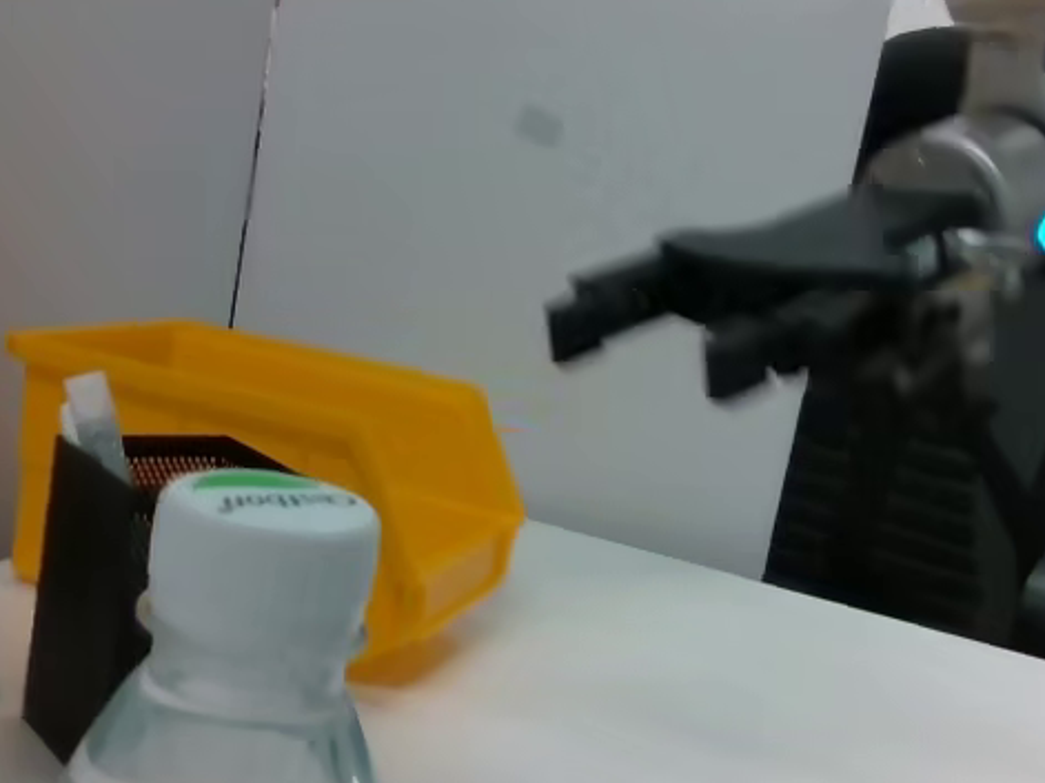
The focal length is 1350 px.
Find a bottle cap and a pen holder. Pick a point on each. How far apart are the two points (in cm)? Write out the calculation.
Bottle cap: at (260, 553), depth: about 17.7 cm
Pen holder: at (89, 635), depth: about 45.6 cm
Gap in the image plane: about 10.5 cm
Depth gap = 45.6 - 17.7 = 27.9 cm
Total distance = sqrt(gap in the image plane^2 + depth gap^2) = sqrt(10.5^2 + 27.9^2) = 29.8 cm
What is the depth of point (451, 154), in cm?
90.8
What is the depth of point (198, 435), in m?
0.525
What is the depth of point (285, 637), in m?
0.180
